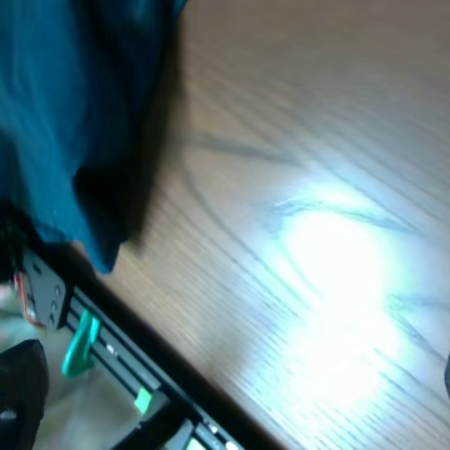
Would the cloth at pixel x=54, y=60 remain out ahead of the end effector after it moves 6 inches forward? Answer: Yes
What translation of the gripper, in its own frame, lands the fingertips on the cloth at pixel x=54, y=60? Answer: Left: 0.118 metres, up: 0.059 metres and forward: 0.195 metres
